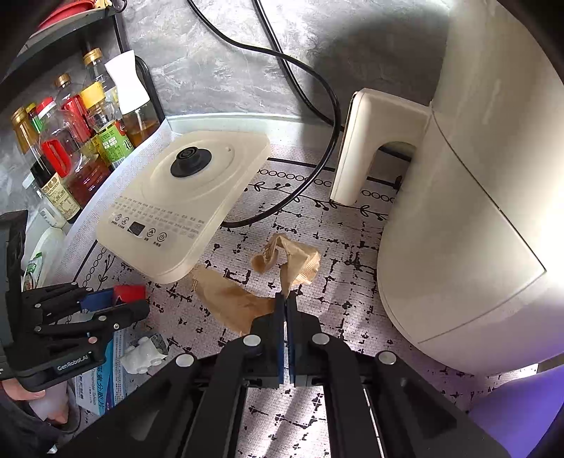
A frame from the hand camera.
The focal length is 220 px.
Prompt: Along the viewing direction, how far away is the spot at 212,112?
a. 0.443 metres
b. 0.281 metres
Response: b

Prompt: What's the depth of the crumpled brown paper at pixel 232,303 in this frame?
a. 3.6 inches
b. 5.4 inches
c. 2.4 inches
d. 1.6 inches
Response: b

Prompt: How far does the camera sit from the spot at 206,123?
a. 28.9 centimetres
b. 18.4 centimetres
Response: a

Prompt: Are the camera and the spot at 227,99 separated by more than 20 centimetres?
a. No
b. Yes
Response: b

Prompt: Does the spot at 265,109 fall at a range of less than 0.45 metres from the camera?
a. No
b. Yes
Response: b

